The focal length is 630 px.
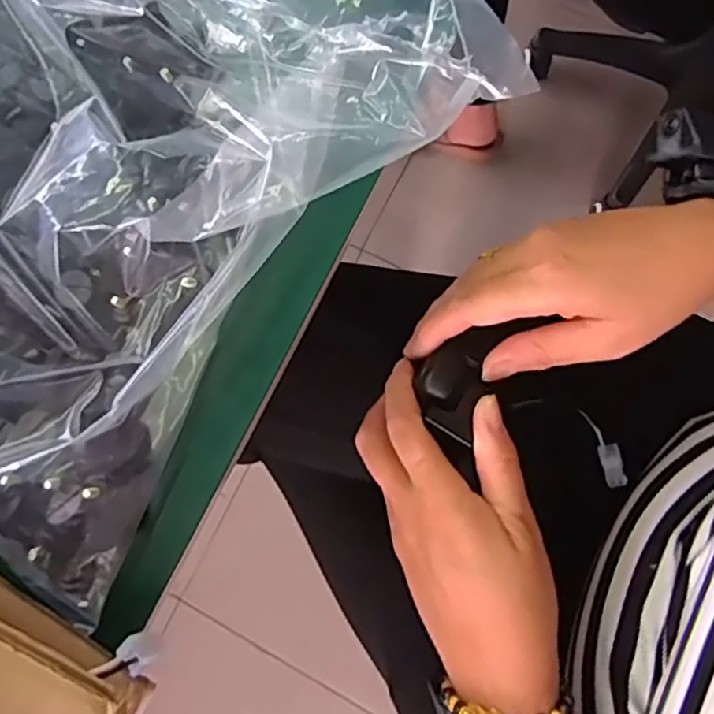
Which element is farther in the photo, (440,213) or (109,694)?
(440,213)

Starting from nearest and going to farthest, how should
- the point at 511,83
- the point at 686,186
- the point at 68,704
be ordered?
the point at 68,704
the point at 511,83
the point at 686,186

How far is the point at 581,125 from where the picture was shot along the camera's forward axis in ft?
3.54

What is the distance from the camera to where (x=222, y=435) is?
289 mm

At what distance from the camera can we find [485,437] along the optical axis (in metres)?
0.32

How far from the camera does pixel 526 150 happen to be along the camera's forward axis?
42.43 inches

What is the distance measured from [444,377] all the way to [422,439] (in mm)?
35

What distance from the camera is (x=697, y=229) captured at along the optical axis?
0.995ft

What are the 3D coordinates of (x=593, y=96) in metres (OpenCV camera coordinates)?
(0.425, -0.472, 1.078)

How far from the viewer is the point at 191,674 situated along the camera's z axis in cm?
97.4

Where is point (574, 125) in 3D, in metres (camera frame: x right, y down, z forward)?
(0.388, -0.417, 1.078)

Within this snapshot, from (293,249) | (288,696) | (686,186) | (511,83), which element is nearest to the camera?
(511,83)

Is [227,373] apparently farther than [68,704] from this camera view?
Yes

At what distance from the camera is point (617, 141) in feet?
3.56

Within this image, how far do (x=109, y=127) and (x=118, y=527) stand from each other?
0.540 ft

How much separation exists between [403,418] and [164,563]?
12.6cm

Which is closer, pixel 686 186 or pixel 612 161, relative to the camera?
pixel 686 186

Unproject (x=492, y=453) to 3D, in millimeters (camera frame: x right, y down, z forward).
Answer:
(65, 42, 318)

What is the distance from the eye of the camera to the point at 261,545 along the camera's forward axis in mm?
1100

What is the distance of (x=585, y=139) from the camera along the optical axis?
3.543 feet

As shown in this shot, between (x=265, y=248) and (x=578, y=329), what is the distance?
15.5 cm

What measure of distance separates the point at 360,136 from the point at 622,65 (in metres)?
0.97

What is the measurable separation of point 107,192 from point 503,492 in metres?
0.22
